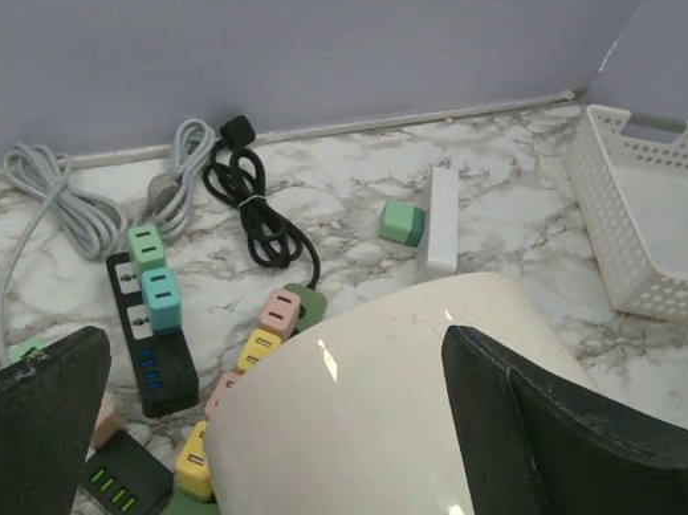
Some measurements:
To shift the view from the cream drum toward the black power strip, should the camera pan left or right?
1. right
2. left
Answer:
2.
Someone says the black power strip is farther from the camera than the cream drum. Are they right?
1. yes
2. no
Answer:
1.
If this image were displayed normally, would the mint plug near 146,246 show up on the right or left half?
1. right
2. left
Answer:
2.
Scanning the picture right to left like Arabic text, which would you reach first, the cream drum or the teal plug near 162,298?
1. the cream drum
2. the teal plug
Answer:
1.
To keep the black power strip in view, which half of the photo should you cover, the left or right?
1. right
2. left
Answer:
1.
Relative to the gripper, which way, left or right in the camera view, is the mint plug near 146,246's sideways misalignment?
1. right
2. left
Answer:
2.
